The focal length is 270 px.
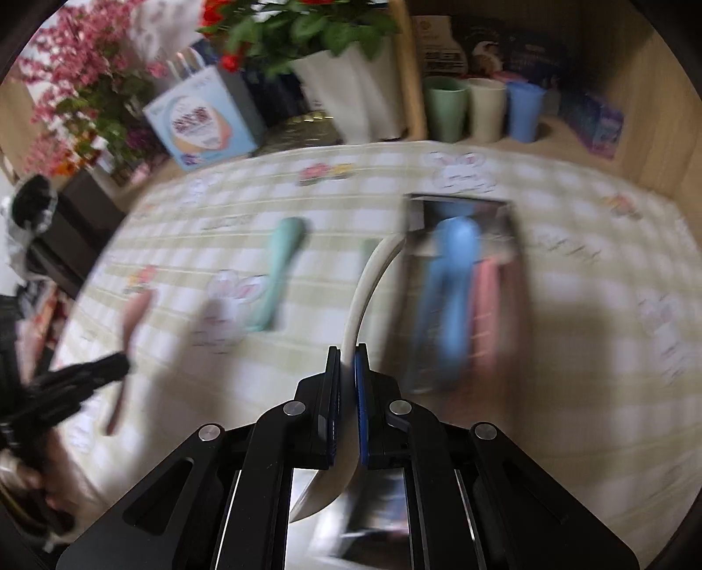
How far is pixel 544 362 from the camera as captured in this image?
0.161 meters

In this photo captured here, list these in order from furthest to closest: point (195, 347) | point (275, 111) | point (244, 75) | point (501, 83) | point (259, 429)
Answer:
point (275, 111), point (244, 75), point (501, 83), point (195, 347), point (259, 429)

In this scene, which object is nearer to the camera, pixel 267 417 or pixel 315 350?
pixel 267 417

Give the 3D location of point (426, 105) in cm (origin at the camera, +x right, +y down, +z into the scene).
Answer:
(11.9, -27.9, 32.3)

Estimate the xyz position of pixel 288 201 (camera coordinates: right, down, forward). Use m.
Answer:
(-0.074, -0.116, 0.331)

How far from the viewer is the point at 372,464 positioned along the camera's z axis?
0.064m

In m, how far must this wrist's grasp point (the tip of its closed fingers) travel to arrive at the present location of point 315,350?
0.088

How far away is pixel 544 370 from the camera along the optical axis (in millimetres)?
158

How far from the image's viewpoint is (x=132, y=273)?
35.7 cm

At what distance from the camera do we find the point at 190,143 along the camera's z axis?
1.695ft

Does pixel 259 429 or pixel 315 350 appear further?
pixel 315 350

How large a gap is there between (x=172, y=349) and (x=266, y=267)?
5.56 inches

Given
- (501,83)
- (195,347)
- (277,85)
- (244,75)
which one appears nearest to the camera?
(195,347)

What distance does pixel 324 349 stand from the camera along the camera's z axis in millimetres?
211

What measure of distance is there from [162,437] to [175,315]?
14.3 cm

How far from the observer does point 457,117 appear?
32.7cm

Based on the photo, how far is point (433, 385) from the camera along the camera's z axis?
0.176 meters

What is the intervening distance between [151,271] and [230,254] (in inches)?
6.52

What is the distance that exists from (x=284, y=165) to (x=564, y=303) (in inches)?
16.31

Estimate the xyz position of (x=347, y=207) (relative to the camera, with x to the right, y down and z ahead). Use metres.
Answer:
(0.001, -0.095, 0.296)

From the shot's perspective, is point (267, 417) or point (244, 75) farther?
point (244, 75)

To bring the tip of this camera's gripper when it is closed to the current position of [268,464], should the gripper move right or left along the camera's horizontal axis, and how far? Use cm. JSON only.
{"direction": "left", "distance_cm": 2.0}

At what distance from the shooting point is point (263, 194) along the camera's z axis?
357mm

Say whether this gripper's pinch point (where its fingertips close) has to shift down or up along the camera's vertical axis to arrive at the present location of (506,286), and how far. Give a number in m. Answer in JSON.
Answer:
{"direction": "up", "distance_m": 0.041}

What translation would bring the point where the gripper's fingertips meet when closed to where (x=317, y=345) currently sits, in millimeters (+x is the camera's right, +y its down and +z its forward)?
(-24, 7, 85)

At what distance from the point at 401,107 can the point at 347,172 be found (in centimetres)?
16.2

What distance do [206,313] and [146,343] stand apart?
0.105m
